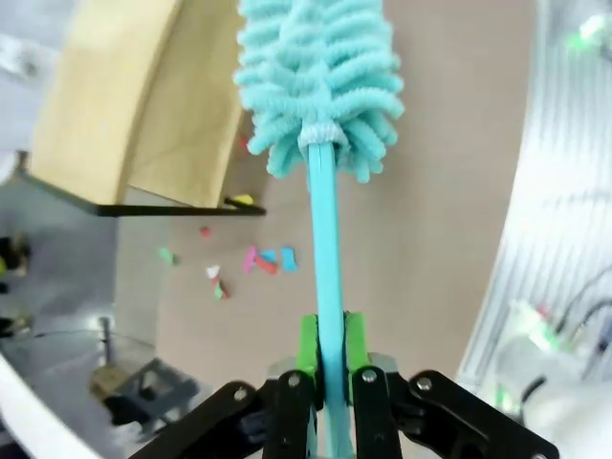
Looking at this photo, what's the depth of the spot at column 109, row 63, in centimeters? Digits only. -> 27.9
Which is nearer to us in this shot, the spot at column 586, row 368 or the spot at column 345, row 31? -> spot at column 345, row 31
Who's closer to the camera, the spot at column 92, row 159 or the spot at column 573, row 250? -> spot at column 92, row 159
